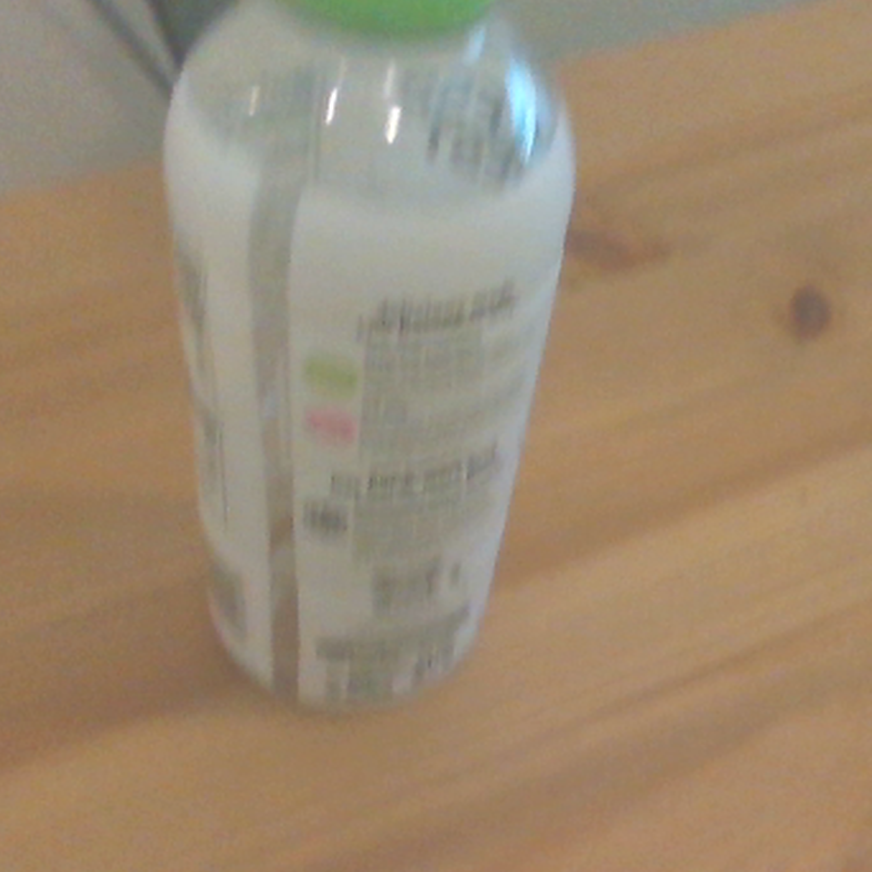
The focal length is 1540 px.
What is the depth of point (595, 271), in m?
0.409
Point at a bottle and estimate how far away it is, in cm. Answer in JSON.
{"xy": [365, 365], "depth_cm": 23.1}
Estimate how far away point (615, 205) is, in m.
0.423
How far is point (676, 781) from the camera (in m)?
0.335
